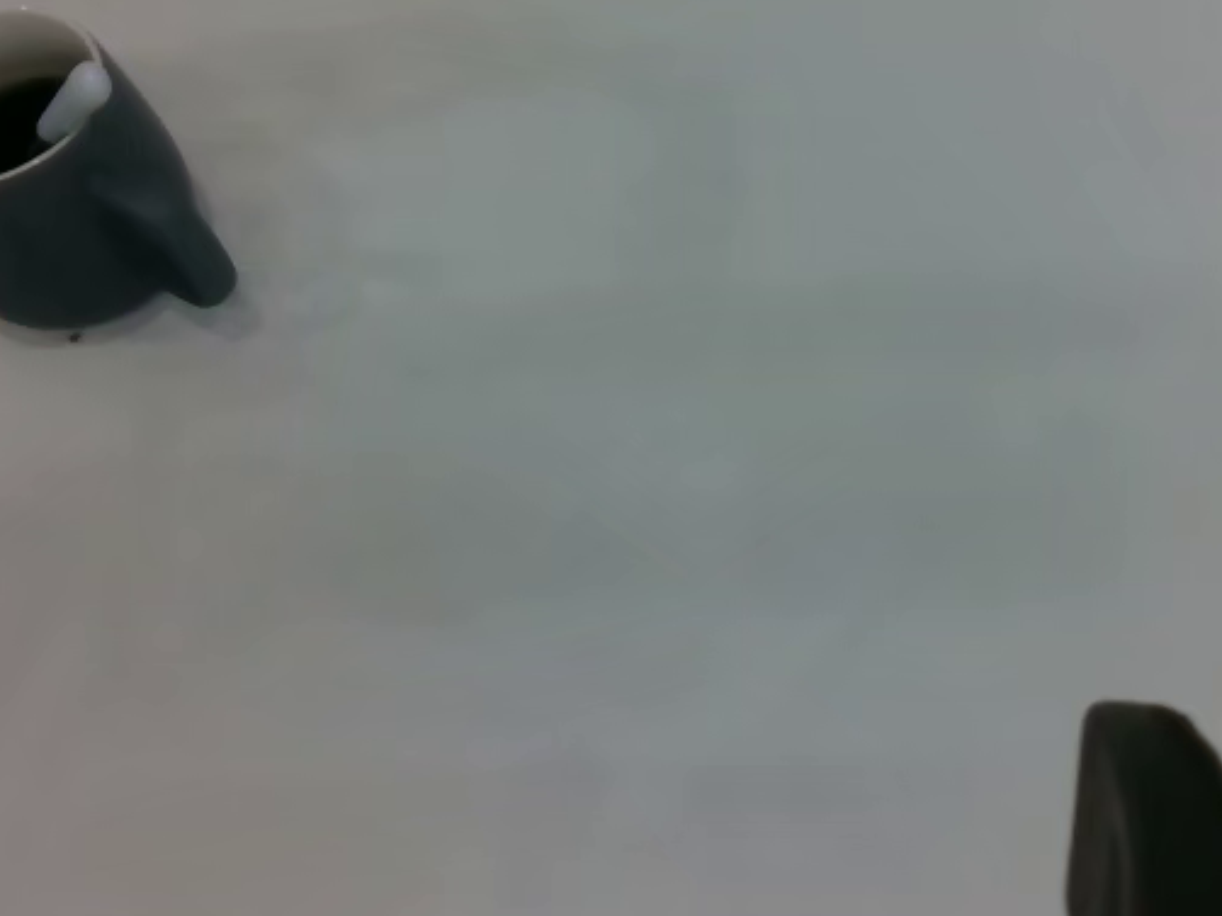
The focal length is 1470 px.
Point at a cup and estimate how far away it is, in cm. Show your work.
Location: (49, 219)
Opposite edges: (38, 15), (94, 323)
Size in pixels = sqrt((94 - 38)^2 + (323 - 15)^2) = 313 px
Real size ≈ 11.1 cm
Distance = focal length * real size / size in pixels = 1470 * 11.1 / 313 = 52.1 cm
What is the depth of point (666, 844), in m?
0.459
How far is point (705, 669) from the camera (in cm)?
48.6
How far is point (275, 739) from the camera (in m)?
0.475
